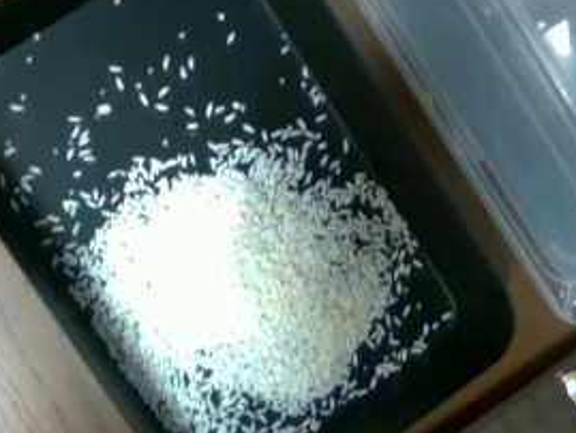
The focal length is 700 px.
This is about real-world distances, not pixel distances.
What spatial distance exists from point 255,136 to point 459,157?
113 mm

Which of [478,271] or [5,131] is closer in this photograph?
[5,131]

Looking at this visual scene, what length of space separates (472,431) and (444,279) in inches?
3.32

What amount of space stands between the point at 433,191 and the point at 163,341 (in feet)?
0.531

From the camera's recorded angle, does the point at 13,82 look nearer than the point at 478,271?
Yes

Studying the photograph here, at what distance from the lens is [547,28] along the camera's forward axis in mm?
405

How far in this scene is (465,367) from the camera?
1.267ft

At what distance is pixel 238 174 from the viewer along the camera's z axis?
0.359m

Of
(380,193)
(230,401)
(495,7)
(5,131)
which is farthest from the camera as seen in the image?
(380,193)

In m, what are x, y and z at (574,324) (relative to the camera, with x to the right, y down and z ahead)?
(0.158, 0.061, 0.409)

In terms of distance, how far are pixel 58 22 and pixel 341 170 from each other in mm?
163

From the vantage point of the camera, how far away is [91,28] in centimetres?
34.0

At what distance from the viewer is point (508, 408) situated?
39.5cm

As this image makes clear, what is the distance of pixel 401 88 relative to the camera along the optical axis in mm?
385

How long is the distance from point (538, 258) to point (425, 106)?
0.105 meters

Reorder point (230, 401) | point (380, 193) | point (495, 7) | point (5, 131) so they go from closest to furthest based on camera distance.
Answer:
point (495, 7), point (5, 131), point (230, 401), point (380, 193)

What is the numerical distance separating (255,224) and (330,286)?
0.052 m

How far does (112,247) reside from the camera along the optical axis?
34.0 centimetres

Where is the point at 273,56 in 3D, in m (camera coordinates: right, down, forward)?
(-0.009, -0.082, 0.366)

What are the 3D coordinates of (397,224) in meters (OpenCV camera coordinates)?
(0.057, 0.004, 0.382)

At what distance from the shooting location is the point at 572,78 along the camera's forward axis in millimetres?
409

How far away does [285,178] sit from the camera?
36.5cm

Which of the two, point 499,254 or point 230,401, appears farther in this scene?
point 499,254
